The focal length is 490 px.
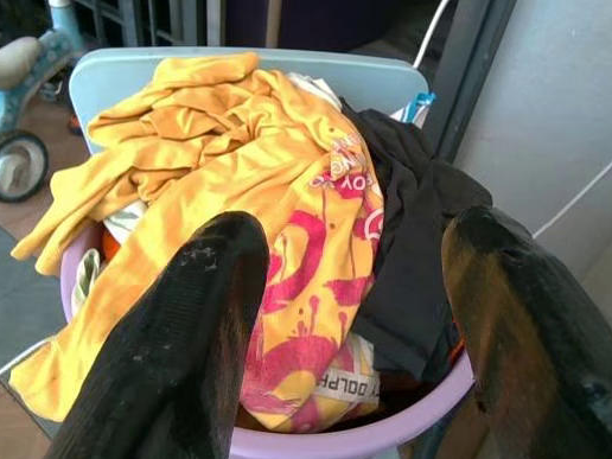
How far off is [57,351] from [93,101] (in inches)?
10.83

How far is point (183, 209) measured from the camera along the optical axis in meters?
0.322

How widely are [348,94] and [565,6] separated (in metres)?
0.482

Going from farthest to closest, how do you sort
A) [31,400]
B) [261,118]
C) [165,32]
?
[165,32]
[261,118]
[31,400]

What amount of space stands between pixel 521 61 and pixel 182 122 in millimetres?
687

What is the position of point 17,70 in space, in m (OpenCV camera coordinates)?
(-0.676, -0.373, 1.122)

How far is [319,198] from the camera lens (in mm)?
321

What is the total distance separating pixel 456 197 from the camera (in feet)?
1.279

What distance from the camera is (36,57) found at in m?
1.165

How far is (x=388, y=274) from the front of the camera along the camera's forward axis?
0.315m

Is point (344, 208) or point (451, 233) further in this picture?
point (344, 208)

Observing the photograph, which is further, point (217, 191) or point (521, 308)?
point (217, 191)

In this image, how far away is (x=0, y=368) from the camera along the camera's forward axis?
88.7cm

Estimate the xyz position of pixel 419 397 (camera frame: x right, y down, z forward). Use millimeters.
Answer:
(74, 110, 315)

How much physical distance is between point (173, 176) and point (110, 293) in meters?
0.101

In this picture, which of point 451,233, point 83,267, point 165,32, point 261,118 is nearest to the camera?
point 451,233

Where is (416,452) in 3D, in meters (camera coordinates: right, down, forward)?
(0.195, 0.391, 0.847)

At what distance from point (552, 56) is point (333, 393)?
752 millimetres

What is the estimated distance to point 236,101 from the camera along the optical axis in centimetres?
39.7

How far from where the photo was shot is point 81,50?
4.133 feet

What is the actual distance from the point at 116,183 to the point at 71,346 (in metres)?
0.121

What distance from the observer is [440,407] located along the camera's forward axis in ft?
0.961

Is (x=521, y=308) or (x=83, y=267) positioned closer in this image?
(x=521, y=308)
